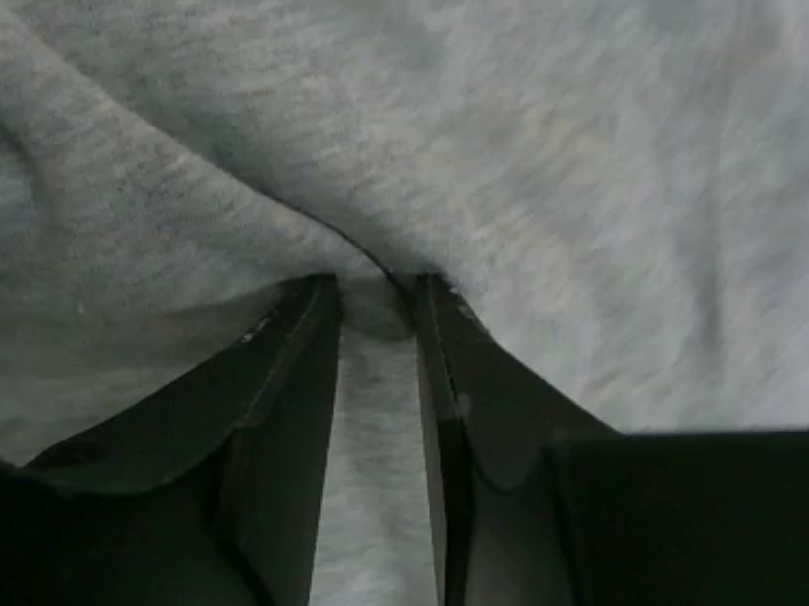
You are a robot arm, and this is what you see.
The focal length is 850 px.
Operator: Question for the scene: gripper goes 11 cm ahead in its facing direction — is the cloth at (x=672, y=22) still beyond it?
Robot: no
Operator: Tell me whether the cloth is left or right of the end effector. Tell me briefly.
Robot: Hmm, right.
